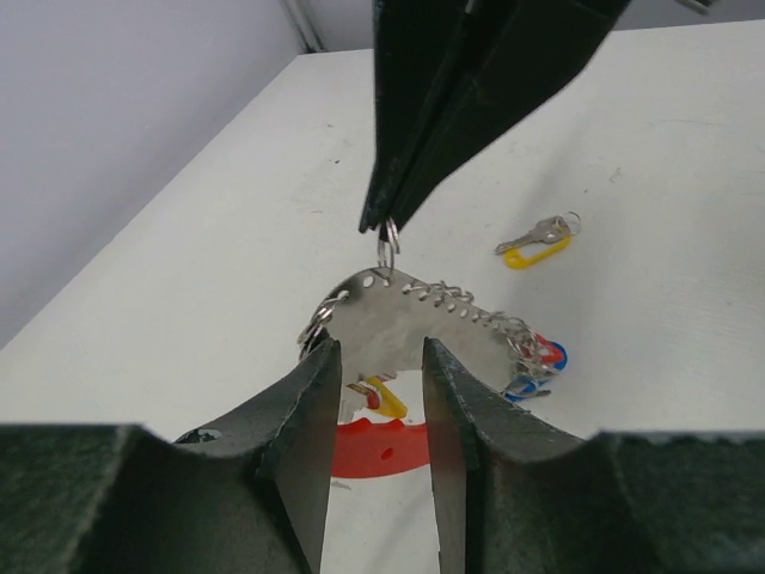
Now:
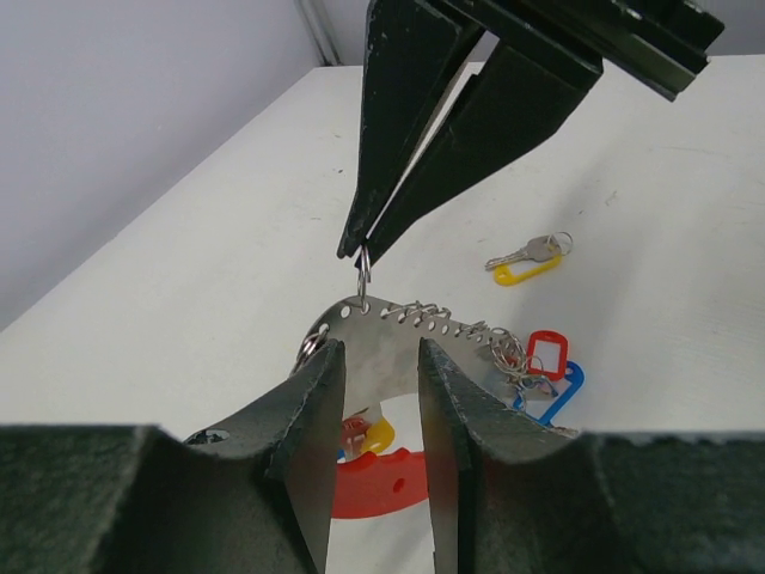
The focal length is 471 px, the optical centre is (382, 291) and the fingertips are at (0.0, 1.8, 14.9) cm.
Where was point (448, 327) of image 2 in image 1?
[468, 311]
